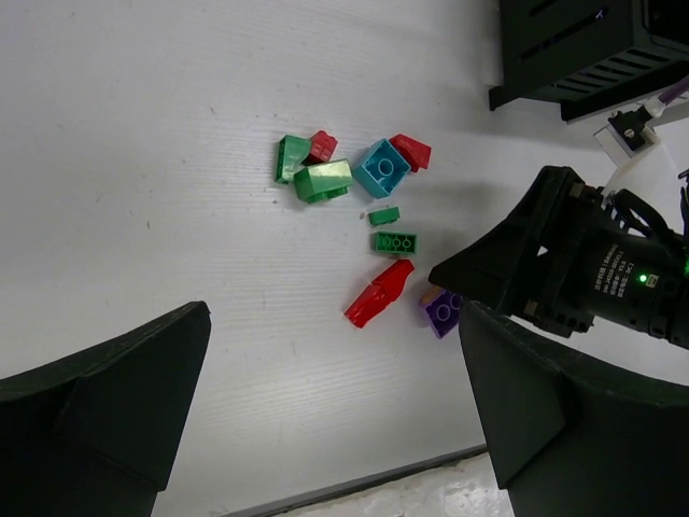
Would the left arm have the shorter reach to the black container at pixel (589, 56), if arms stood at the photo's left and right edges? No
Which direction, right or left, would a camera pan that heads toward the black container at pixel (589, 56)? Right
